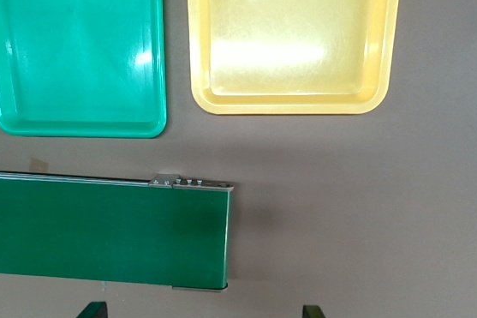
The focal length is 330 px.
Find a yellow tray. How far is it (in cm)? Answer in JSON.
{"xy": [293, 49], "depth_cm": 45.6}
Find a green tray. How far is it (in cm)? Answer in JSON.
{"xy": [72, 52], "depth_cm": 47.0}
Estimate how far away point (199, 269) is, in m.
0.482
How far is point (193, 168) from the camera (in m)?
0.511
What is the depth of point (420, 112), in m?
0.472
